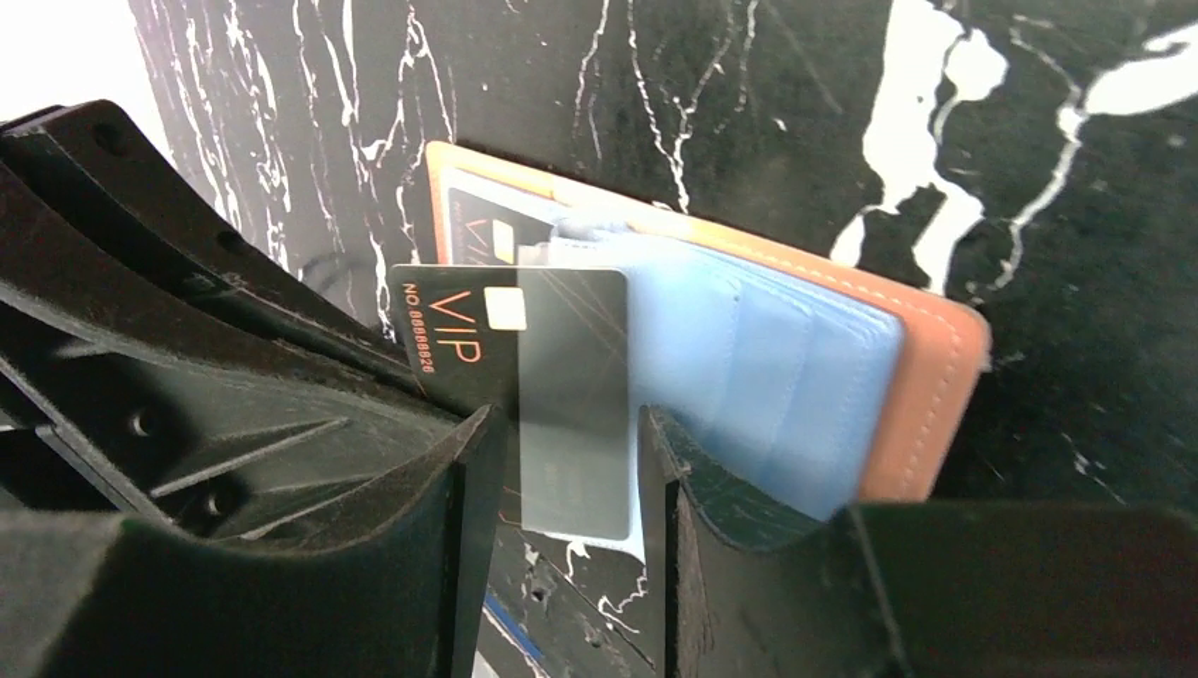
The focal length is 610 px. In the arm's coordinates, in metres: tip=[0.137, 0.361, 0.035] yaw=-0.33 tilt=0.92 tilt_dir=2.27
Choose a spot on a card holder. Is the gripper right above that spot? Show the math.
Card holder: at (763, 353)
Where the gripper would land: (588, 407)
Offset right in the picture ≈ 0.042 m
Offset up in the picture ≈ 0.028 m
Picture right, in the arm's axes = (cos(yaw), sin(yaw)) = (cos(-0.33), sin(-0.33)) = (0.946, -0.324)
Picture up, in the arm's axes = (-sin(yaw), cos(yaw)) = (0.324, 0.946)
Move = offset right * picture right + offset up * picture up = 0.042 * (0.946, -0.324) + 0.028 * (0.324, 0.946) = (0.049, 0.013) m
New position = tip + move = (0.137, 0.361) + (0.049, 0.013) = (0.186, 0.374) m
Length of the move = sqrt(0.049^2 + 0.013^2) = 0.051 m
Lined up (within 0.02 m)? 0.051 >= 0.02, so no
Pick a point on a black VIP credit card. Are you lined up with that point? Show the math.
Black VIP credit card: at (513, 331)
Where the gripper would land: (588, 407)
Offset right in the picture ≈ -0.014 m
Offset up in the picture ≈ 0.019 m
Picture right, in the arm's axes = (cos(yaw), sin(yaw)) = (cos(-0.33), sin(-0.33)) = (0.946, -0.324)
Picture up, in the arm's axes = (-sin(yaw), cos(yaw)) = (0.324, 0.946)
Move = offset right * picture right + offset up * picture up = -0.014 * (0.946, -0.324) + 0.019 * (0.324, 0.946) = (-0.007, 0.023) m
New position = tip + move = (0.137, 0.361) + (-0.007, 0.023) = (0.130, 0.384) m
Length of the move = sqrt((-0.007)^2 + 0.023^2) = 0.024 m
Lined up (within 0.02 m)? 0.024 >= 0.02, so no
